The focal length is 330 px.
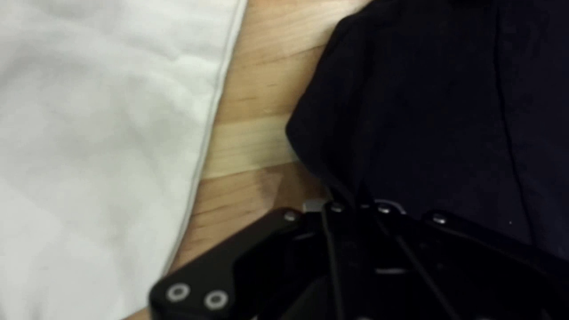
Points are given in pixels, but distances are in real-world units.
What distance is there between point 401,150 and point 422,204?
0.111ft

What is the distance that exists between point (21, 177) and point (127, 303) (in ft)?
0.26

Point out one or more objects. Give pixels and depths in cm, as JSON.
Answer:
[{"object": "cream cloth", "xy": [97, 133], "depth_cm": 15.2}]

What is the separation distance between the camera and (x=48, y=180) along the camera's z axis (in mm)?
151

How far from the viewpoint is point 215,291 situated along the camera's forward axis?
0.277ft

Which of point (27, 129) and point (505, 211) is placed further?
point (505, 211)

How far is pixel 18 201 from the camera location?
15.0 centimetres

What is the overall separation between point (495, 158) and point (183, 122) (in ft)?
0.59

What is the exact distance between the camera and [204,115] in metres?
0.16

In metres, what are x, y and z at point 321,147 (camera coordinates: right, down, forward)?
(0.018, -0.006, 0.156)

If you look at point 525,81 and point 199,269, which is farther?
point 525,81

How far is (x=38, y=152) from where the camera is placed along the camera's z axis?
14.8 cm

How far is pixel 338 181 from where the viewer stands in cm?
15.3

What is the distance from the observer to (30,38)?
0.458 feet

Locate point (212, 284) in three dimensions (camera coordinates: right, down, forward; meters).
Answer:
(-0.019, 0.033, 0.086)

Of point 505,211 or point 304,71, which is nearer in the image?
point 304,71

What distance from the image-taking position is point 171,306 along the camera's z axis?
78 millimetres

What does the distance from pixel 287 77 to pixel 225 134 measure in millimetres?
43
